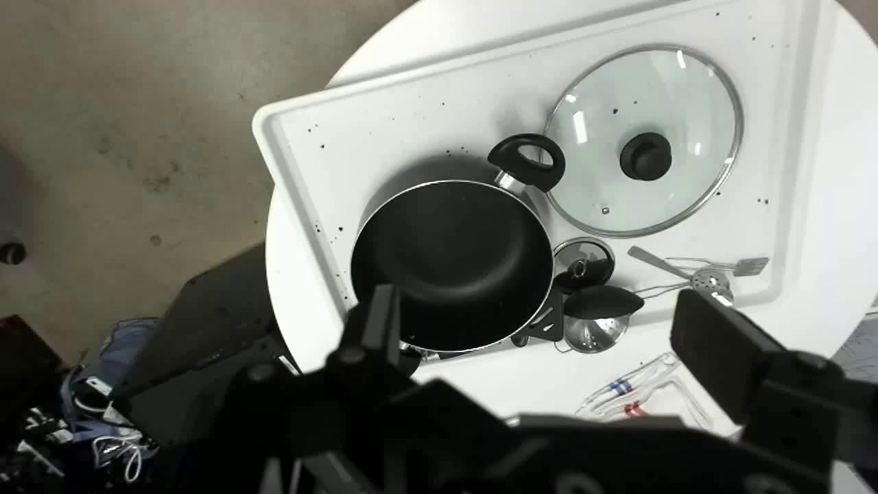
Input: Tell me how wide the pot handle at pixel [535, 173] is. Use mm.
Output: 77
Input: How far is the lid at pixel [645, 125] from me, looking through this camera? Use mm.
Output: 628
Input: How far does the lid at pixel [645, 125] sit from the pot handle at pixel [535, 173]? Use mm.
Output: 192
